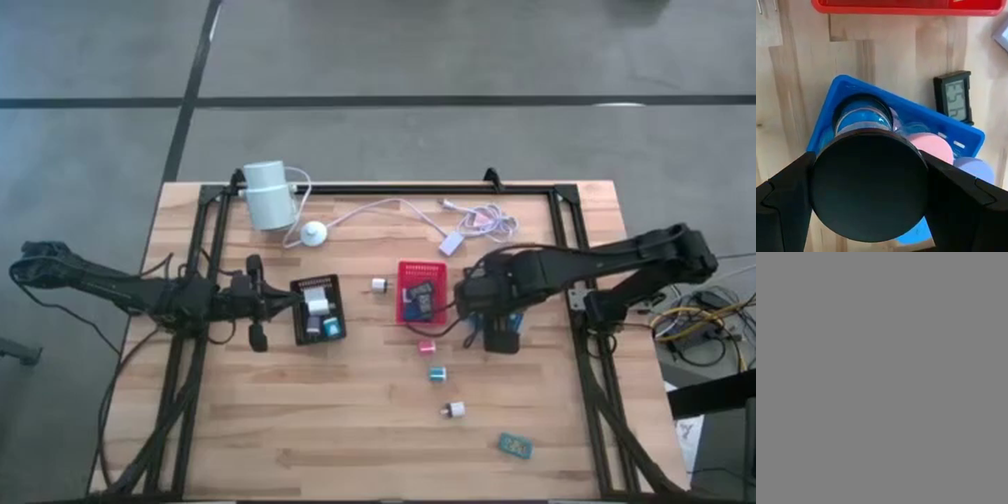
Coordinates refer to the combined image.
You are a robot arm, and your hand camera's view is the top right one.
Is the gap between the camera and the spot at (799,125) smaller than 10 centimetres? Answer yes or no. no
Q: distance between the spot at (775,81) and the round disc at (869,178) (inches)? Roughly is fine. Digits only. 7
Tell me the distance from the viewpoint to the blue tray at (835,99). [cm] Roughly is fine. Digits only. 17
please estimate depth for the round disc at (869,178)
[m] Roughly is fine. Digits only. 0.08
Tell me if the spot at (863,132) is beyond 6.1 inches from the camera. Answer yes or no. no
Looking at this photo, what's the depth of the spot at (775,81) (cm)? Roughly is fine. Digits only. 21
